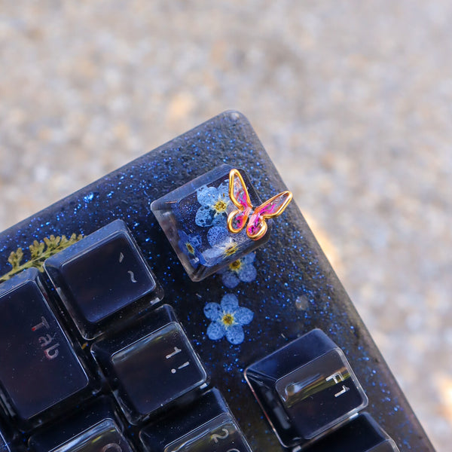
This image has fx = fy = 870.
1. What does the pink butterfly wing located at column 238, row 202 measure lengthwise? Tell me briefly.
I'd say 1.1 centimetres.
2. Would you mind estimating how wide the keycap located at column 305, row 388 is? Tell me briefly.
It measures about 1.8 centimetres.
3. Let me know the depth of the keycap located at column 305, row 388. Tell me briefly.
The keycap located at column 305, row 388 sits about 15.9 centimetres away.
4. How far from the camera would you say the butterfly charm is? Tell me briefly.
16.1 centimetres.
